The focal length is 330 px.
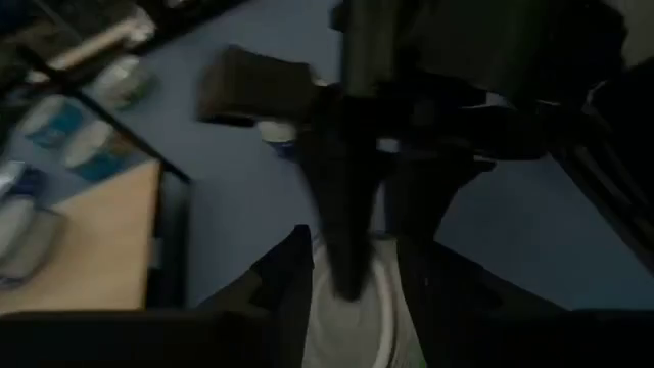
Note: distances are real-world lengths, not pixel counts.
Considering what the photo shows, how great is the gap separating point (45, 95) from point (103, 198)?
44.5cm

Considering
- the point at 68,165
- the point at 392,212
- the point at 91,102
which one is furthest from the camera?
the point at 68,165

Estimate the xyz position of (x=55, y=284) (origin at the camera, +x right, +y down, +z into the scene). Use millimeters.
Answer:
(-246, 88, 295)

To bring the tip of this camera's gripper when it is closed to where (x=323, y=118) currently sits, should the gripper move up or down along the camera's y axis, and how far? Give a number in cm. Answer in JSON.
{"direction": "up", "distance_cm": 4.8}

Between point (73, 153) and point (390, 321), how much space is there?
0.47 m

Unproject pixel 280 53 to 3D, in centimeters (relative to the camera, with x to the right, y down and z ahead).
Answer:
(-6.3, -17.3, 42.7)

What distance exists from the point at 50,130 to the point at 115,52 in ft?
0.60

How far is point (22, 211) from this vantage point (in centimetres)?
31.1

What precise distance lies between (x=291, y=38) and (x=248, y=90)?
362mm

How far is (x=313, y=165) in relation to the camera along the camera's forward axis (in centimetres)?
15.1

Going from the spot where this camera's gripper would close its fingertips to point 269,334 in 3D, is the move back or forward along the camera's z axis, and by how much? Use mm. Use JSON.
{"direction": "back", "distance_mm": 53}

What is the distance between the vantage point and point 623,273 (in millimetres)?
193

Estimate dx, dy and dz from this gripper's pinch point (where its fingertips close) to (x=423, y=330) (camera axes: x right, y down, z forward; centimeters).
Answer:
(1.4, 1.8, -2.5)

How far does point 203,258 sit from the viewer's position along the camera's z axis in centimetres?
30.6

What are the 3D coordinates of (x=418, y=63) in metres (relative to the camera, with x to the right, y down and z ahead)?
(0.037, -0.051, 0.137)

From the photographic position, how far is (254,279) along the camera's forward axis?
0.227 ft

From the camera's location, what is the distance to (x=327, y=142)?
0.14 metres

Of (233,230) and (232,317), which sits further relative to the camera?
(233,230)

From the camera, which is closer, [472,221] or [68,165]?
[472,221]

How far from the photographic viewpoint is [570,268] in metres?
0.20

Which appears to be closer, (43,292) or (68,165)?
(43,292)

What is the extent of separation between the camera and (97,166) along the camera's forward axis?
413mm

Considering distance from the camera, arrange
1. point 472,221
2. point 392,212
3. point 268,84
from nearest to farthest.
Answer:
1. point 268,84
2. point 392,212
3. point 472,221

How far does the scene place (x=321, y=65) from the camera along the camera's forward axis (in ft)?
1.26

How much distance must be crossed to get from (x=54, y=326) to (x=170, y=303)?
0.958ft

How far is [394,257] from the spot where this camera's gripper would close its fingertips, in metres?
0.07
